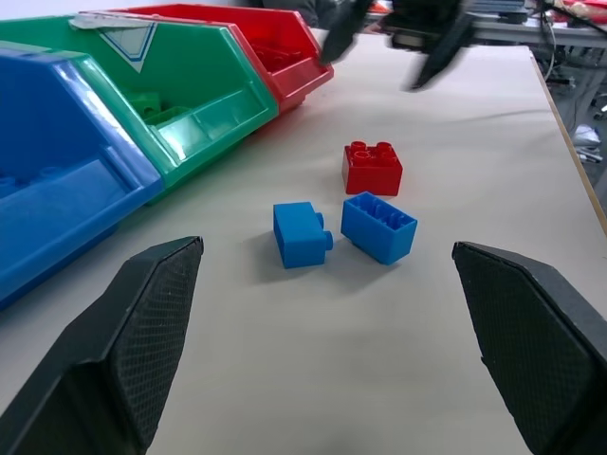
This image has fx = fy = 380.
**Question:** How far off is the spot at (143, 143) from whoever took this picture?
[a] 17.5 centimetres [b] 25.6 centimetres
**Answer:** [a] 17.5 centimetres

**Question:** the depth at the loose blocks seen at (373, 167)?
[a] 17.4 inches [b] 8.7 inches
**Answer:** [b] 8.7 inches

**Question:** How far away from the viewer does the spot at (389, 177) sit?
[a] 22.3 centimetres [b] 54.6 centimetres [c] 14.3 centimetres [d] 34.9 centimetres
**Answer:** [a] 22.3 centimetres

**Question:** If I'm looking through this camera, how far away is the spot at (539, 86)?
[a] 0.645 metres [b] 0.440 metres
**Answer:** [b] 0.440 metres

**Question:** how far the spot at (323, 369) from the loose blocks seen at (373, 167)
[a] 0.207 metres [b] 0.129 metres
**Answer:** [b] 0.129 metres

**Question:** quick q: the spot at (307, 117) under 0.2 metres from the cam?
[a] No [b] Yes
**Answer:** [a] No

